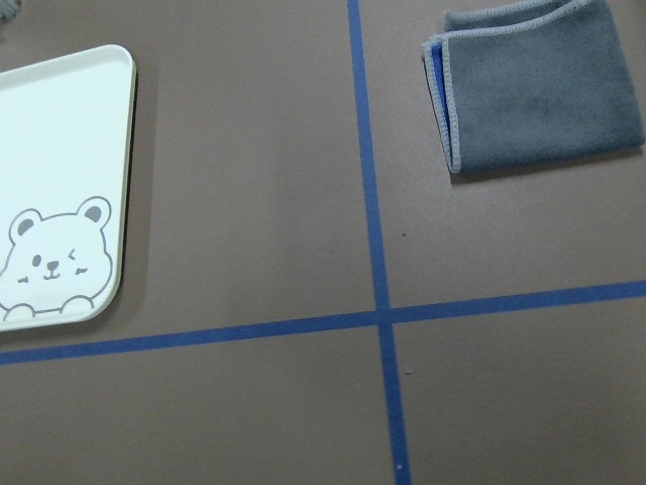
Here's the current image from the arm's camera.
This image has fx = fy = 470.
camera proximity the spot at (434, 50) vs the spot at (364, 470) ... The spot at (364, 470).
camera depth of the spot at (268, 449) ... 0.31 m.
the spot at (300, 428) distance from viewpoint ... 0.31 m.
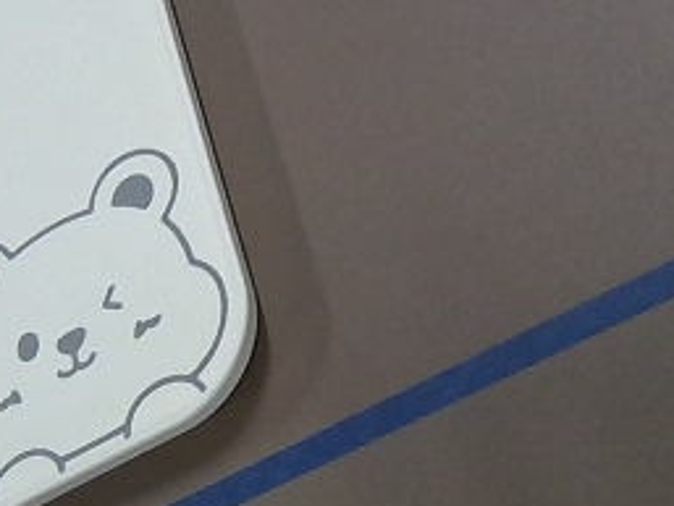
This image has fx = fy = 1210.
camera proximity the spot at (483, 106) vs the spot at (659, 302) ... The spot at (659, 302).
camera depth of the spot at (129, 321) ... 0.39 m.
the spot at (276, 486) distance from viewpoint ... 0.35 m.
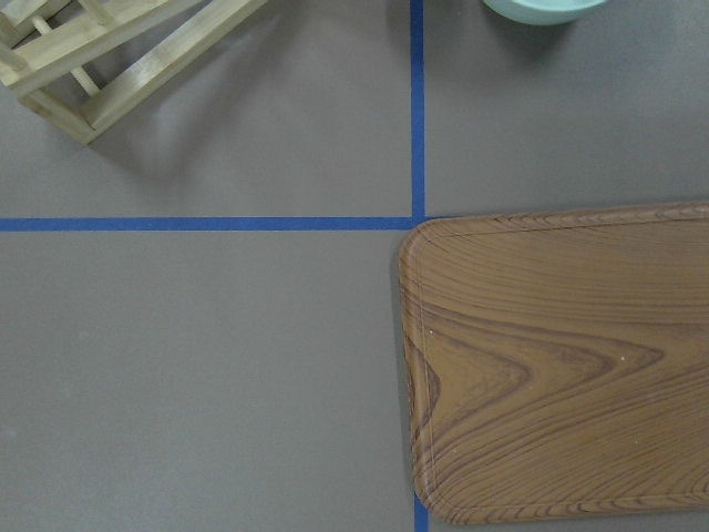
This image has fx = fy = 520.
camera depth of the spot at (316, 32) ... 0.40 m.
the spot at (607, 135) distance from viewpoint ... 0.39 m.
